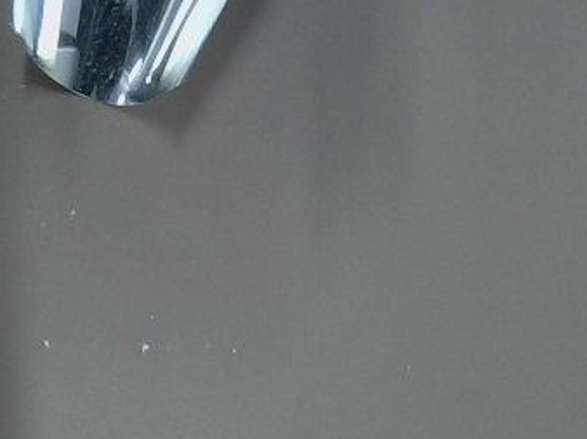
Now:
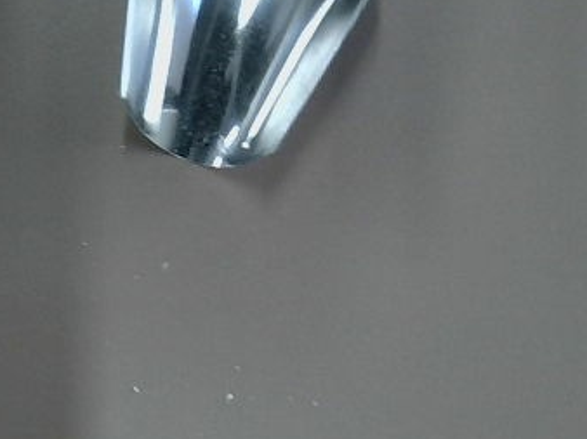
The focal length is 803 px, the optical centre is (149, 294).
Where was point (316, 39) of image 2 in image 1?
out of view
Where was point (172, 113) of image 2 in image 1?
[69, 52]
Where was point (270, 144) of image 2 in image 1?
[175, 78]
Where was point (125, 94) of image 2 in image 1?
[19, 29]
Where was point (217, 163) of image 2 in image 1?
[121, 101]
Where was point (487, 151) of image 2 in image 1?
[404, 81]
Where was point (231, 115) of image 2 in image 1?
[136, 48]
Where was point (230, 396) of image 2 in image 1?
[146, 346]
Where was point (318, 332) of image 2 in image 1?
[236, 276]
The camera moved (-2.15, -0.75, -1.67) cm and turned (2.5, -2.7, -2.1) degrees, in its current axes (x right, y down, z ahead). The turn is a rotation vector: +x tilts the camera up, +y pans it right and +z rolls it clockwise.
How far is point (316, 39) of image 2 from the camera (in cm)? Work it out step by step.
Same point in image 1: out of view, so can't triangulate
Depth by eye ≈ 31.8 cm
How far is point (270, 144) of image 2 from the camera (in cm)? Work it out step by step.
Same point in image 1: (175, 78)
Lens distortion: small
Without the rotation = (175, 78) rotated by (-2.5, 2.7, 2.1) degrees = (220, 116)
Disparity in x = 220 - 270 = -50 px
Pixels from centre = 220 - 149 = 71 px
Depth = (focal length × move right - pixels from centre × move ahead) / disparity = (803 × (-2.15) - 71 × (-1.67)) / (-50) = (-1726.45 - (-118.57)) / (-50) = -1607.88 / (-50) = 32.2 cm
